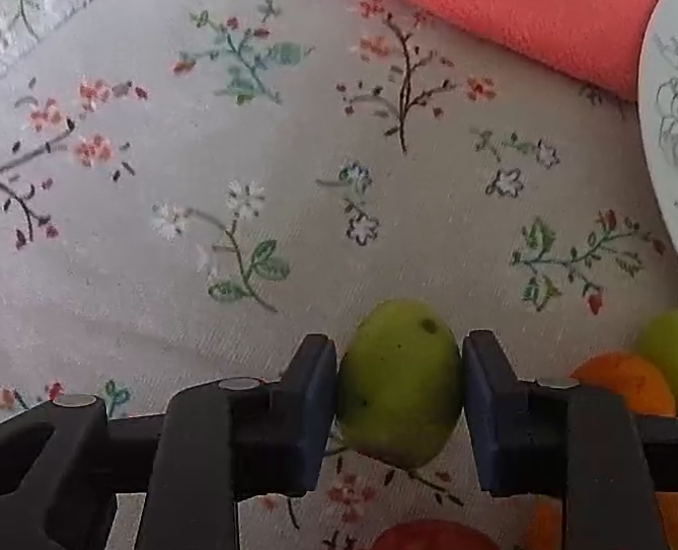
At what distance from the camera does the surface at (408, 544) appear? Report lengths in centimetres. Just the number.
16.3

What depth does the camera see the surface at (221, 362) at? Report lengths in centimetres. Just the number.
18.7

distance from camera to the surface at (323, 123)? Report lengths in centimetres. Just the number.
21.8

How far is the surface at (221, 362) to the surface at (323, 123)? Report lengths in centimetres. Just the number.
7.7

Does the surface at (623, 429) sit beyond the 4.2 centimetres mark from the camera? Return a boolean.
True

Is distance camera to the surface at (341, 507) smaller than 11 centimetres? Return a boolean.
False

